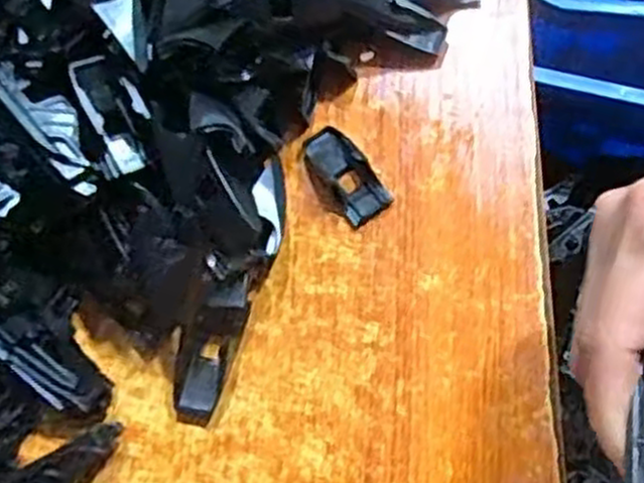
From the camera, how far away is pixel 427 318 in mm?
298

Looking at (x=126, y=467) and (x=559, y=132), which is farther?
(x=559, y=132)

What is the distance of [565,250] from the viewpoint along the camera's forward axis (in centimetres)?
69.8

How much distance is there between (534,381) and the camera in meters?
0.285

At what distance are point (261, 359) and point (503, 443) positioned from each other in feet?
0.302

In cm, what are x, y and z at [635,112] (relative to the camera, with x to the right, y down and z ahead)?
(26.3, -10.7, 62.2)

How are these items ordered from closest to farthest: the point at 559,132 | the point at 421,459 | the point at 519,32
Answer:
1. the point at 421,459
2. the point at 519,32
3. the point at 559,132

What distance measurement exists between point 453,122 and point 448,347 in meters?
0.091

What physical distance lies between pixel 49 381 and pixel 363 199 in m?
0.124

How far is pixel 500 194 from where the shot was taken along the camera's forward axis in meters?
0.307

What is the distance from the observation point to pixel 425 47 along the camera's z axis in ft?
1.062

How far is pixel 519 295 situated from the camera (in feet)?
0.967

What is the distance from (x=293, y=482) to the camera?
11.43 inches

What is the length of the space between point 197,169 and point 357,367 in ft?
0.302

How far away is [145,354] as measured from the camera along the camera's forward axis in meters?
0.312

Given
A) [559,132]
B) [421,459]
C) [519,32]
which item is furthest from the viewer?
[559,132]

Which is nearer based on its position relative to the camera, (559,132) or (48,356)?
(48,356)

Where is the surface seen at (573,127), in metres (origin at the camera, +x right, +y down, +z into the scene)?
(0.222, -0.099, 0.664)

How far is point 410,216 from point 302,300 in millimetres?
52

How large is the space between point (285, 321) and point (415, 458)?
68 millimetres

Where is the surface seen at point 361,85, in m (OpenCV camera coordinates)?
(0.017, -0.067, 0.331)

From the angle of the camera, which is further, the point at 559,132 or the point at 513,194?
the point at 559,132

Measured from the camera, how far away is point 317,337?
0.304 meters
